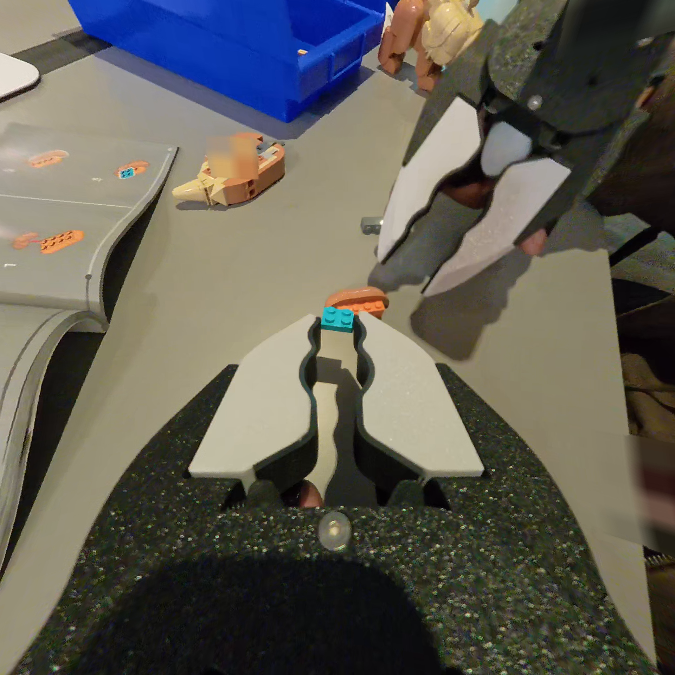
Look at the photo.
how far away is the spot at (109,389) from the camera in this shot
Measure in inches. About 6.0 in.
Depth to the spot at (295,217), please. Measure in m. About 0.234 m.
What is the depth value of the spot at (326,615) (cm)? About 4.1 cm.
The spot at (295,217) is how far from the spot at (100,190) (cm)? About 14.3 cm.
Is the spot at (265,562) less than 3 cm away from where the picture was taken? No.
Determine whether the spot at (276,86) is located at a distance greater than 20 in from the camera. No.
